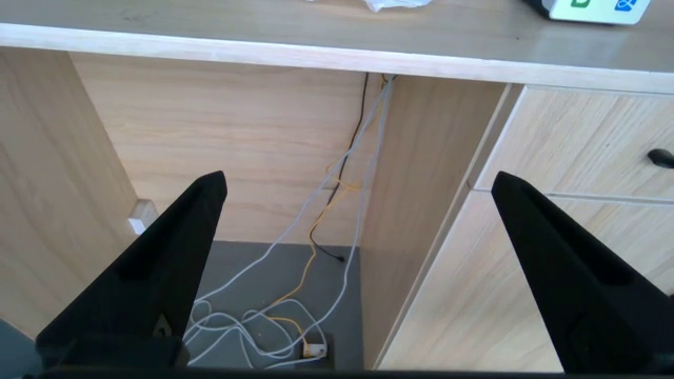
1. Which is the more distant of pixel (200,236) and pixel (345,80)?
pixel (345,80)
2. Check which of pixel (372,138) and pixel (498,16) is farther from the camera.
pixel (372,138)
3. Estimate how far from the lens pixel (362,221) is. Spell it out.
one hundred twenty-one centimetres
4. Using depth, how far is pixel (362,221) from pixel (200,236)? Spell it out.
one hundred eleven centimetres
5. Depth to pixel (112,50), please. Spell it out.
twenty-seven centimetres
